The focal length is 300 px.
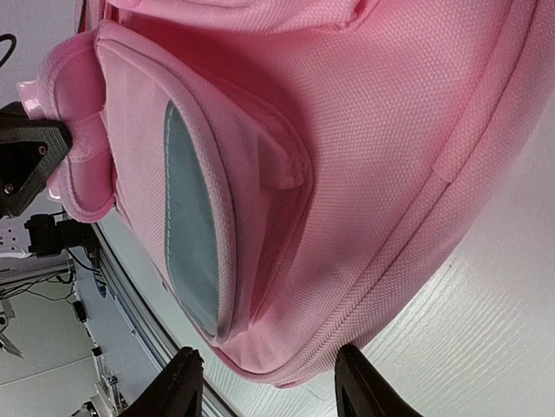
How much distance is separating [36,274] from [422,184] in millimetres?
981

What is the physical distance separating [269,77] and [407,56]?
0.187 ft

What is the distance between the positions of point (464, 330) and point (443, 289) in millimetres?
30

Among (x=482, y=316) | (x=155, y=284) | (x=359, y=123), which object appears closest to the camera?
(x=359, y=123)

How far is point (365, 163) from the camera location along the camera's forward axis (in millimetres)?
102

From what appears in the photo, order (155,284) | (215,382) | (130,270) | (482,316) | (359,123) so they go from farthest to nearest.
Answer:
(130,270), (155,284), (215,382), (482,316), (359,123)

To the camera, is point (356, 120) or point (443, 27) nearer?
point (443, 27)

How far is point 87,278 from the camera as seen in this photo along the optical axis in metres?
0.666

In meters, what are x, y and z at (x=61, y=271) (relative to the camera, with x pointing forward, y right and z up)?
(0.752, -0.648, -0.192)

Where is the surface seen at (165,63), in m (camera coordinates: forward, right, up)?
(0.096, -0.039, 0.053)

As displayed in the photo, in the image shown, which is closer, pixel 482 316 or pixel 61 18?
pixel 482 316

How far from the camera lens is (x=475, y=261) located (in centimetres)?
13.5

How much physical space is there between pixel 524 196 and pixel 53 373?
2151mm

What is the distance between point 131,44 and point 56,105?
0.059m

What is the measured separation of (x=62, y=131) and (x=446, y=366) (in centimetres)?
26.4

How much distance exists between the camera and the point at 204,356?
0.339 metres

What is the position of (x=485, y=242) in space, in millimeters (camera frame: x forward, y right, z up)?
(131, 114, -18)

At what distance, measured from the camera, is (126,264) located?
468 mm

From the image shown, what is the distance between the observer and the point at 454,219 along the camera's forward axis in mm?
91

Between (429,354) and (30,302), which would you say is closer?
(429,354)

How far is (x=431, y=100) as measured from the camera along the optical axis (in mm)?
85

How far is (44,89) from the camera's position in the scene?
0.391 feet

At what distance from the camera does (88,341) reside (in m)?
1.502
